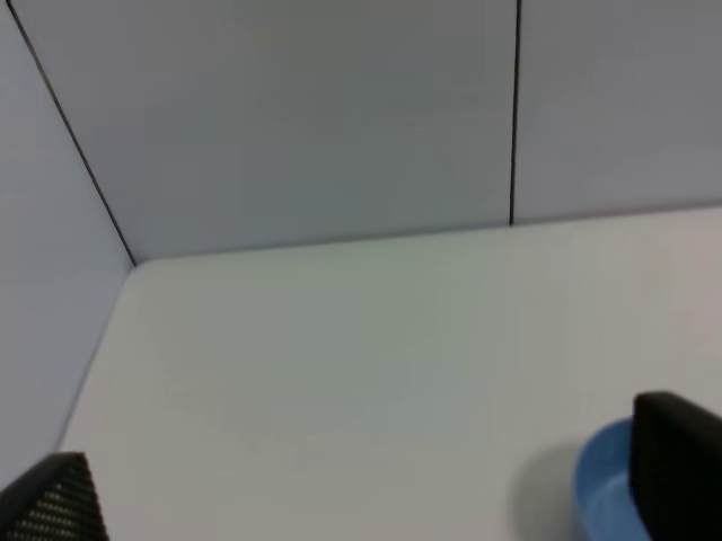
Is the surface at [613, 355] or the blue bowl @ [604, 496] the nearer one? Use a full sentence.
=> Looking at the surface at [613, 355] and the blue bowl @ [604, 496], the camera sits closer to the blue bowl @ [604, 496].
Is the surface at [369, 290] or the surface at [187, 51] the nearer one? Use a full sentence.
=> Looking at the surface at [369, 290] and the surface at [187, 51], the camera sits closer to the surface at [187, 51].
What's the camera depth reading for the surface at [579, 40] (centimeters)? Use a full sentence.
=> The distance from the camera to the surface at [579, 40] is 59.5 cm.
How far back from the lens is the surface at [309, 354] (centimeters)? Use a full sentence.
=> Seen from the camera, the surface at [309, 354] lies at a depth of 61.5 cm.
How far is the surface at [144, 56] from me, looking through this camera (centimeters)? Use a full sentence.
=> The surface at [144, 56] appears at a camera distance of 58.9 cm.
